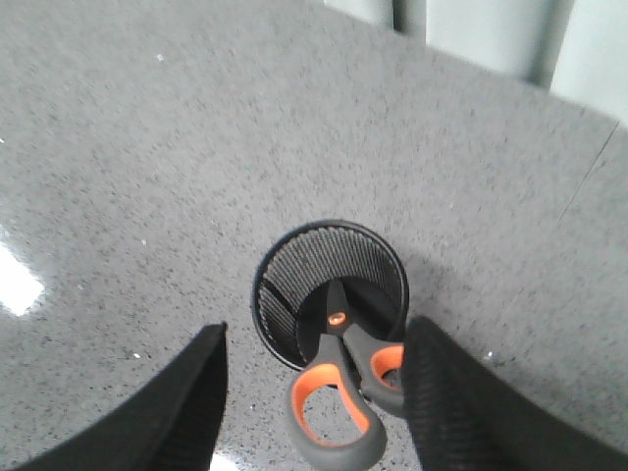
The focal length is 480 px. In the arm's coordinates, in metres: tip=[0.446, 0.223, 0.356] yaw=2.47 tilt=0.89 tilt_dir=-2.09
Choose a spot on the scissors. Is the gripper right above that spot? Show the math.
Scissors: pixel (345, 340)
Going straight down, the gripper lands at: (360, 409)
Offset right in the picture ≈ -0.008 m
Offset up in the picture ≈ 0.038 m
Picture right, in the arm's axes = (cos(yaw), sin(yaw)) = (cos(2.47), sin(2.47)) = (-0.783, 0.622)
Picture up, in the arm's axes = (-sin(yaw), cos(yaw)) = (-0.622, -0.783)
Move = offset right · picture right + offset up · picture up = -0.008 · (-0.783, 0.622) + 0.038 · (-0.622, -0.783) = (-0.017, -0.035) m
Goal = tip + move = (0.446, 0.223) + (-0.017, -0.035) = (0.429, 0.188) m
Length of the move = √((-0.017)² + (-0.035)²) = 0.039 m
Lined up (within 0.02 m)? 0.039 ≥ 0.02, so no
